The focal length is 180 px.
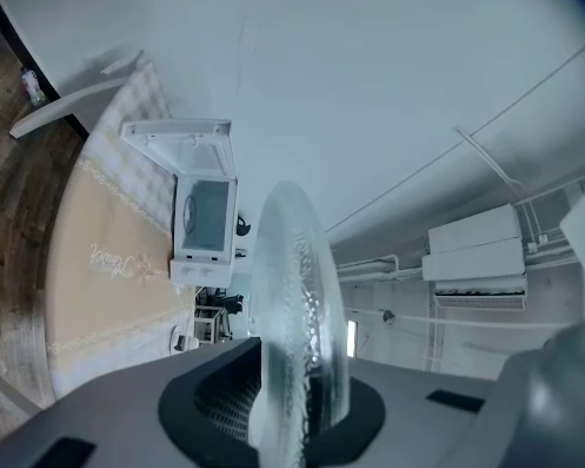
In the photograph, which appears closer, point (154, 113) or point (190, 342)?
point (154, 113)

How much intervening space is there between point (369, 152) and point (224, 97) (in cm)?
78.7

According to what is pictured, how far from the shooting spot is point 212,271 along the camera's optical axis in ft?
2.020

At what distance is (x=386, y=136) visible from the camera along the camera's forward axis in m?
0.831

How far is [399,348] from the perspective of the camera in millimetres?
2320

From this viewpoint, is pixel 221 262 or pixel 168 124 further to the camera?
pixel 221 262

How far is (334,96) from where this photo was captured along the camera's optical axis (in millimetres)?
645

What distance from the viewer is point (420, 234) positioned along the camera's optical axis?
2109 millimetres

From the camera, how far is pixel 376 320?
2.998m

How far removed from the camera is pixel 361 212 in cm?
174.3

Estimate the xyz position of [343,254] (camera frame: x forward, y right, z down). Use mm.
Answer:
(3546, 1025, 391)

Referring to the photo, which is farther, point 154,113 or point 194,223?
point 194,223

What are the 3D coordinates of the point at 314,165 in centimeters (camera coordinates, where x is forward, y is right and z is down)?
(109.2, 14.3, -42.5)

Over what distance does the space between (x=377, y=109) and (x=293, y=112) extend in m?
0.366

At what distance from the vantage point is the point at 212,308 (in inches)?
121.71

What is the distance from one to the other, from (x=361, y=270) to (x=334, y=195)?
1551mm

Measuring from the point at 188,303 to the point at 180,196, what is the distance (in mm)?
595

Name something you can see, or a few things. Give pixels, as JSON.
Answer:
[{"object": "plate", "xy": [299, 311]}]
